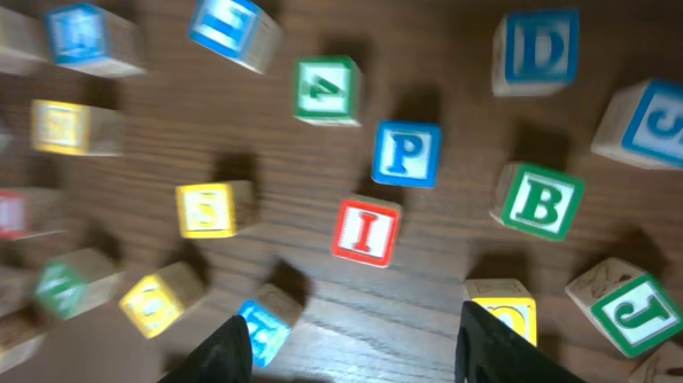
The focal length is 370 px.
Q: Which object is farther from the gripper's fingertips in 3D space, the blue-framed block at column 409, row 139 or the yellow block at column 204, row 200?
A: The yellow block.
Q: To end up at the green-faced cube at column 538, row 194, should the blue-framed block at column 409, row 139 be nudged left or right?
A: Right.
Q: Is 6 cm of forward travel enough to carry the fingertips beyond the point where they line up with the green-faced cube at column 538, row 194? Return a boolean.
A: False
